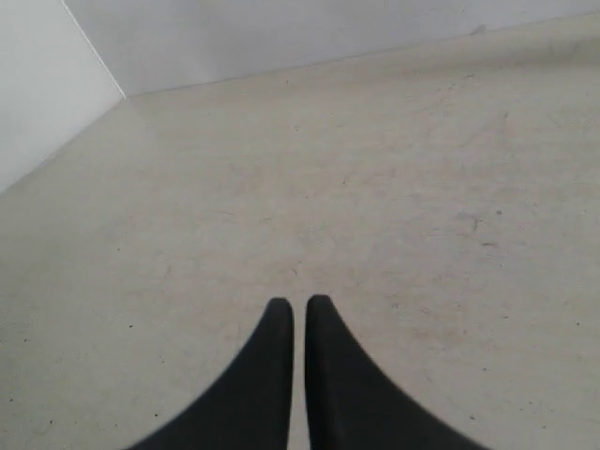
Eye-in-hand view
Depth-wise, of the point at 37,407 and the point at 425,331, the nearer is the point at 425,331.
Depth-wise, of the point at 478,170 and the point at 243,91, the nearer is the point at 478,170.
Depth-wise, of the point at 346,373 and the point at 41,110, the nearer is the point at 346,373.
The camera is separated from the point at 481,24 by 639 mm.
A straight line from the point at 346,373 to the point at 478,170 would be 380 mm long.
